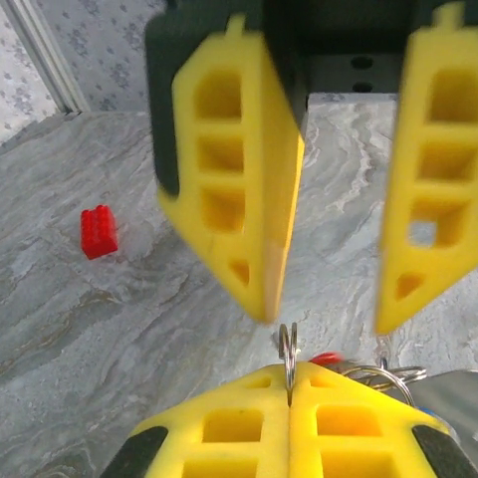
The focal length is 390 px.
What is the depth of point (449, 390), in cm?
26.4
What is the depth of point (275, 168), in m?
0.09
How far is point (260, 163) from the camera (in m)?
0.08
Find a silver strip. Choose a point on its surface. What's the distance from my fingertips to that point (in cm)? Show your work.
Where the fingertips would meet: pixel (287, 386), depth: about 9.3 cm
Silver strip: pixel (28, 20), depth: about 67.9 cm
Ahead = object depth - fingertip depth = 67.9 - 9.3 = 58.6 cm
Right of the fingertips: about -44.6 cm
Down from the fingertips: about -42.0 cm
Straight-line distance = sqrt(ahead^2 + right^2 + down^2) = sqrt(58.6^2 + (-44.6)^2 + (-42.0)^2) = 84.8 cm
